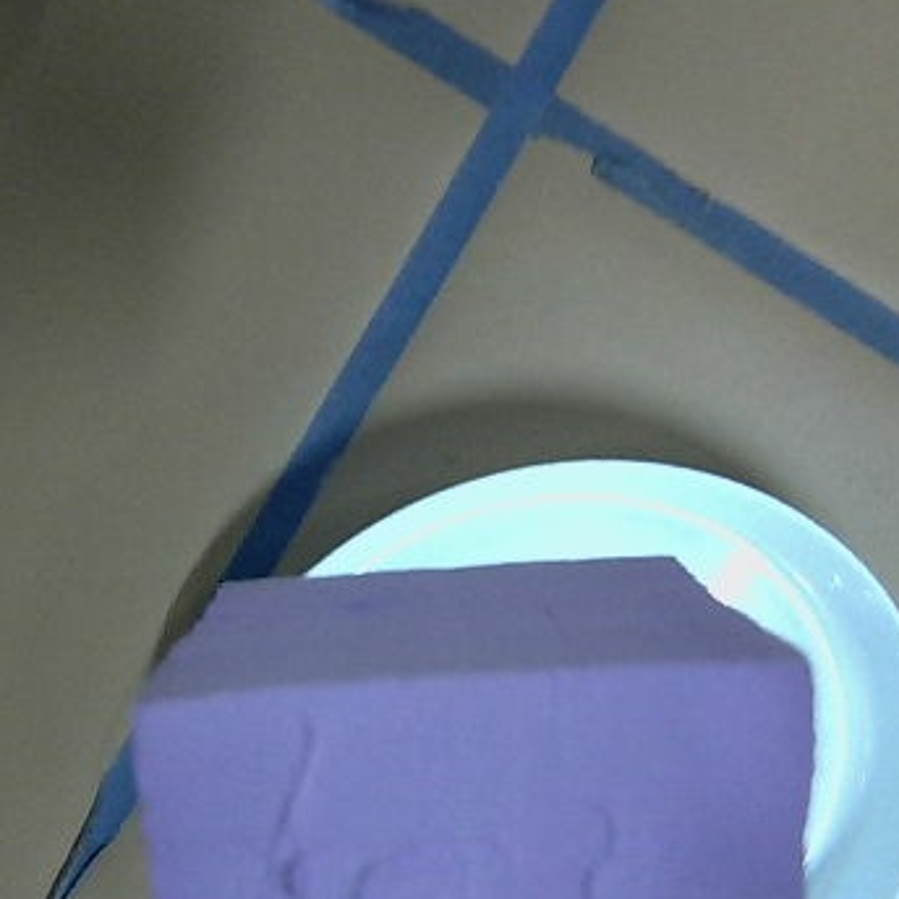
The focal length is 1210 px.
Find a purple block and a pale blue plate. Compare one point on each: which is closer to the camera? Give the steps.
Purple block: pixel (482, 863), depth ≈ 10.8 cm
Pale blue plate: pixel (863, 719), depth ≈ 31.2 cm
Depths: 10.8 < 31.2
Closer: purple block
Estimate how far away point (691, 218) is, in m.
0.271
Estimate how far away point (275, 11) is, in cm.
24.5
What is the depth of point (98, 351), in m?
0.261
